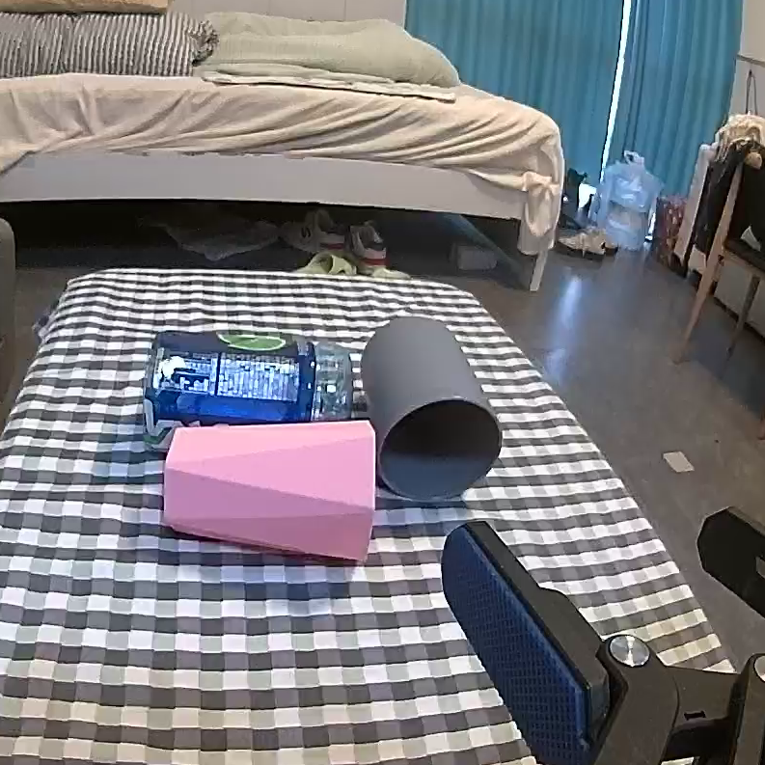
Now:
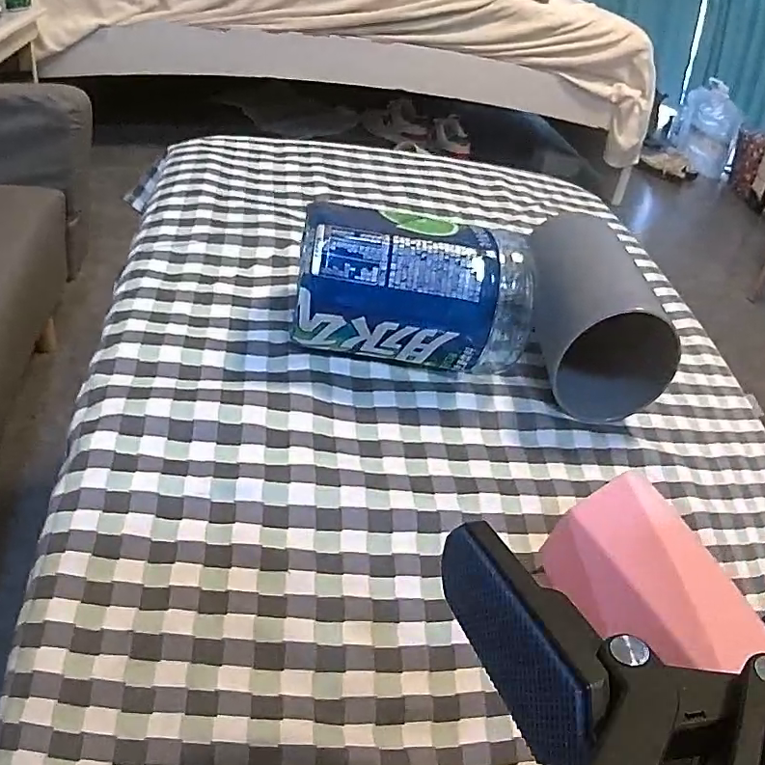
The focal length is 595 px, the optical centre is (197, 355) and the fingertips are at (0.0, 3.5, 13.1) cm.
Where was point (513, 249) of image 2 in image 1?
[332, 355]
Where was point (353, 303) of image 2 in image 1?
[188, 409]
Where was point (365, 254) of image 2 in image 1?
[197, 369]
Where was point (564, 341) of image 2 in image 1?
[384, 431]
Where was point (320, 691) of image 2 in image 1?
[153, 723]
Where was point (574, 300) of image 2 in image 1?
[394, 395]
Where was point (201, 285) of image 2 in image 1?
[79, 406]
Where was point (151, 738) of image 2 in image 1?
[17, 755]
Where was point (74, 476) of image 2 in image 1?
out of view
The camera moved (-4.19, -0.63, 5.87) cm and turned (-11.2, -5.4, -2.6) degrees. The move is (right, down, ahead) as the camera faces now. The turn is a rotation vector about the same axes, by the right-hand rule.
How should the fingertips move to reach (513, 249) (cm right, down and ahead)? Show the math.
In image 1: (332, 355)
Lens distortion: too large to triangulate
Depth: about 24.3 cm
Right of the camera: about 14.5 cm
Down from the camera: about -4.9 cm
Offset = (right, down, depth) - fingertips = (14.5, -4.9, 24.3) - (0.0, 3.5, 13.1) = (14.5, -8.4, 11.2) cm
Between the fingers? no
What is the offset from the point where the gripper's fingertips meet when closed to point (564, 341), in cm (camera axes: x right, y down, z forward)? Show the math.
In image 1: (384, 431)
Lens distortion: too large to triangulate
Depth: about 23.1 cm
Right of the camera: about 16.5 cm
Down from the camera: about -0.7 cm
Offset = (right, down, depth) - fingertips = (16.5, -0.7, 23.1) - (0.0, 3.5, 13.1) = (16.5, -4.2, 10.0) cm
Between the fingers? no
